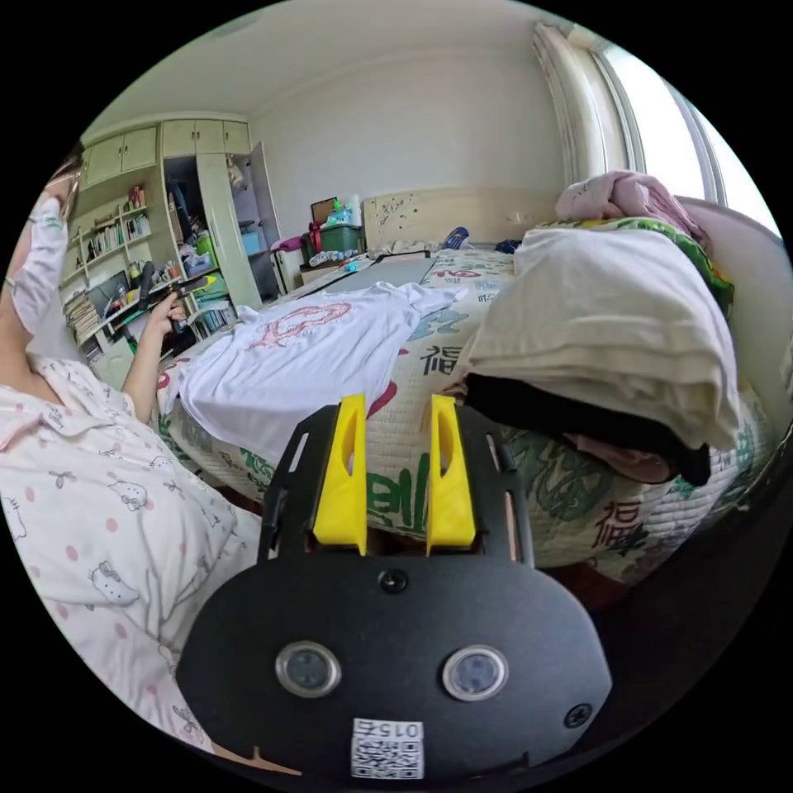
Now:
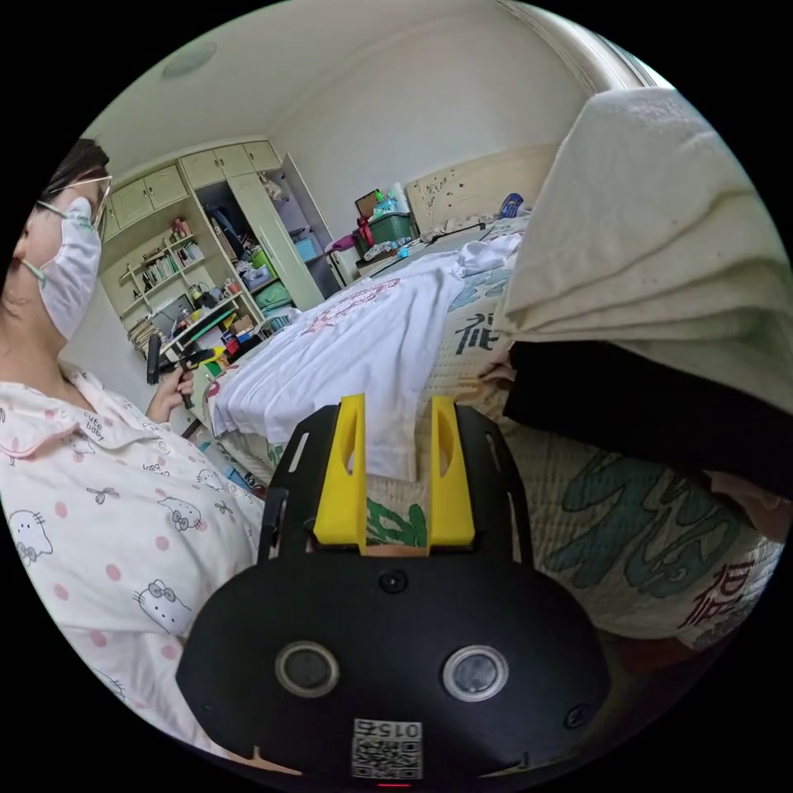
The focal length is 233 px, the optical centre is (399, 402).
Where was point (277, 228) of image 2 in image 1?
[229, 216]
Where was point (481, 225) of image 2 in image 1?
[426, 252]
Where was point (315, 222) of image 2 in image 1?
[267, 217]
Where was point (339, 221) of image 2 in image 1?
[290, 221]
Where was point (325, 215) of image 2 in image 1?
[278, 212]
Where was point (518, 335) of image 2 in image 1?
[471, 369]
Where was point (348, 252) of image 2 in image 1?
[293, 254]
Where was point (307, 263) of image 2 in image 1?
[250, 257]
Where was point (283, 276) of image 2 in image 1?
[224, 267]
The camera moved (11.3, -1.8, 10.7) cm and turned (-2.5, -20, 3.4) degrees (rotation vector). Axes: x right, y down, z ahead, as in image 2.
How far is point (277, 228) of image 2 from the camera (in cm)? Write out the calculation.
Match in image 1: (229, 216)
Lens distortion: too large to triangulate
Depth by eye ≈ 275.0 cm
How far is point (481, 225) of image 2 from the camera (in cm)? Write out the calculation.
Match in image 1: (426, 252)
Lens distortion: too large to triangulate
Depth by eye ≈ 168.6 cm
